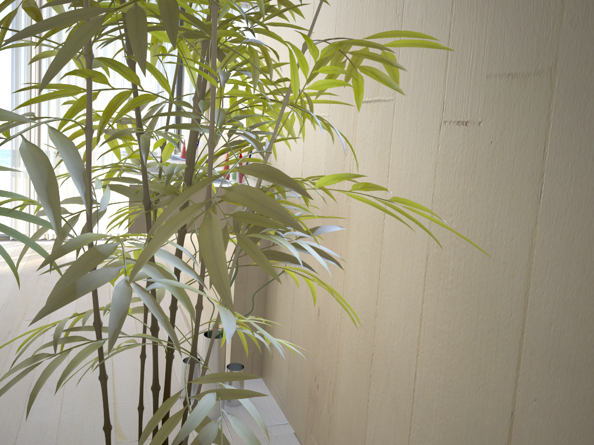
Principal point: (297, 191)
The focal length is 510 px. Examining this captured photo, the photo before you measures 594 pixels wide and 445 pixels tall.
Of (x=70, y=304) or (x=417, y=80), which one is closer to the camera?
(x=417, y=80)

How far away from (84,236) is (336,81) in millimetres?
346

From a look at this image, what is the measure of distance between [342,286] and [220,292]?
1.01 metres

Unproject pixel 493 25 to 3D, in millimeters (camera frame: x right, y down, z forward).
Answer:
(339, -287, 883)

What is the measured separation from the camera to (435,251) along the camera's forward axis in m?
1.02

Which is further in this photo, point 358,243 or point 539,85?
point 358,243

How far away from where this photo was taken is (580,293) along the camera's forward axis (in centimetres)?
71

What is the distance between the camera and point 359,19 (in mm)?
1348

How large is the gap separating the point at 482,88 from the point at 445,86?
0.35 ft

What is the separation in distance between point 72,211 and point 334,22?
10.7 feet

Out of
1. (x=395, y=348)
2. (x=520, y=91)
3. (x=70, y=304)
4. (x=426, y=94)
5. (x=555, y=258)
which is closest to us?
(x=555, y=258)

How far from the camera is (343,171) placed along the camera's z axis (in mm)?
1421

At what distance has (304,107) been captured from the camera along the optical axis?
0.82 meters

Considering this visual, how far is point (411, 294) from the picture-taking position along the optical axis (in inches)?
43.2

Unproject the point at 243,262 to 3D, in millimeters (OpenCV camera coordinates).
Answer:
(-205, 275, 1985)

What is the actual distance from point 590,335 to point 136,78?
69cm

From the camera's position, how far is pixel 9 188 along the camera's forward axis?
13109 millimetres

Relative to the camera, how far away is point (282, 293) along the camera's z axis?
1867mm

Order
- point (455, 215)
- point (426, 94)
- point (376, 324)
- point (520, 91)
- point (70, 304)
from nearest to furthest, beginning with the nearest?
point (520, 91), point (455, 215), point (426, 94), point (376, 324), point (70, 304)

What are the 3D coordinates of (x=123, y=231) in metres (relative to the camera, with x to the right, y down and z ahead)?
(-1.44, 0.33, 4.25)

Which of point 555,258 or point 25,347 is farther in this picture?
point 555,258

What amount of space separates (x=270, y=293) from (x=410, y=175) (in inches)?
41.3

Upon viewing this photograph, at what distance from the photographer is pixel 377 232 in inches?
48.6
